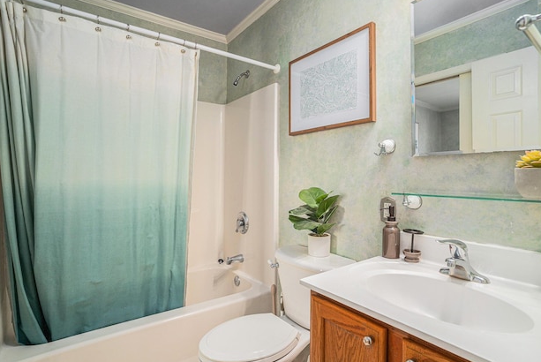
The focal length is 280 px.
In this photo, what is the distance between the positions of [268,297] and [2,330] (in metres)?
1.35

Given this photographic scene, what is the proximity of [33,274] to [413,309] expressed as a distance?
1.63m

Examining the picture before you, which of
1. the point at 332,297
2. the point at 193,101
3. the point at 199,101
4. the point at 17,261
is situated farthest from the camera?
the point at 199,101

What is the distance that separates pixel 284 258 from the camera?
1.41m

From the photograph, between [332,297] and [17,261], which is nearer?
[332,297]

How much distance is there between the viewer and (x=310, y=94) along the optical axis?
5.38 ft

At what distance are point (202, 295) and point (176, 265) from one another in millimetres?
799

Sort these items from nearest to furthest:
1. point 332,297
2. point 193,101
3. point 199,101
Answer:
point 332,297 < point 193,101 < point 199,101

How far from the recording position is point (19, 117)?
1209 mm

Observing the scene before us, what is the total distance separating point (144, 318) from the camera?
146 centimetres

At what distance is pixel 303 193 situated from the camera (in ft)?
4.73

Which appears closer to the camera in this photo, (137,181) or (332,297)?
(332,297)

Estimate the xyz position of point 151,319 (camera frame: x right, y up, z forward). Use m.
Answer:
(-0.63, -0.74, 1.45)

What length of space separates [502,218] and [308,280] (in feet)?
2.19

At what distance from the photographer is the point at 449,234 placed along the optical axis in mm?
1030

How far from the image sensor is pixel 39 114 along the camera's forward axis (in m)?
1.25

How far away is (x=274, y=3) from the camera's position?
1.96 metres

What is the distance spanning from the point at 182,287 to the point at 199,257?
2.59 feet

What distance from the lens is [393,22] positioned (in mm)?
1232

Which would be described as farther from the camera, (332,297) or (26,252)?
(26,252)

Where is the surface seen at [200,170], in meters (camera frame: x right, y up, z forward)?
(-0.62, 0.09, 2.46)

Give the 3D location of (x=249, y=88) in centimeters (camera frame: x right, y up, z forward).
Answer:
(-17, 75, 225)

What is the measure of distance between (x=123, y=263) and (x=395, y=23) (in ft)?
5.78
